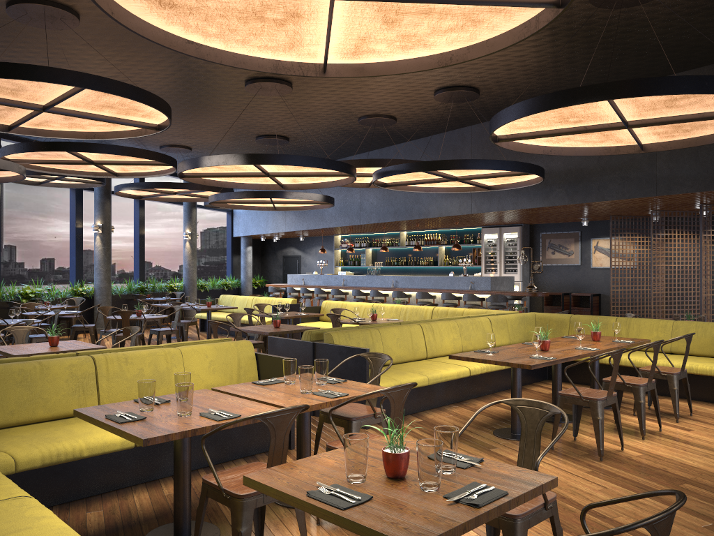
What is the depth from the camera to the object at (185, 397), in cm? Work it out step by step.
Opposite edges: (184, 382), (184, 416)
Physical size across the line of sight ~ 19.5 cm
Apparent size = 416 - 382 = 34 px
Focal length ~ 620 px
Depth = focal length * physical size / apparent size = 620 * 19.5 / 34 = 355.6 cm
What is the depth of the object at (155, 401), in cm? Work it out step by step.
Opposite edges: (134, 400), (170, 400)
Physical size across the line of sight ~ 22.5 cm
Apparent size = 170 - 134 = 36 px
Depth = focal length * physical size / apparent size = 620 * 22.5 / 36 = 387.5 cm
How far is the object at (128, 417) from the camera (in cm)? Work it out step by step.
Opposite edges: (105, 415), (144, 418)
Physical size across the line of sight ~ 22.4 cm
Apparent size = sqrt((144 - 105)**2 + (418 - 415)**2) = 39 px
Depth = focal length * physical size / apparent size = 620 * 22.4 / 39 = 356.1 cm
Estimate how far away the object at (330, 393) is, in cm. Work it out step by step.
Opposite edges: (312, 392), (348, 394)
Physical size across the line of sight ~ 24.1 cm
Apparent size = sqrt((348 - 312)**2 + (394 - 392)**2) = 36 px
Depth = focal length * physical size / apparent size = 620 * 24.1 / 36 = 415.1 cm
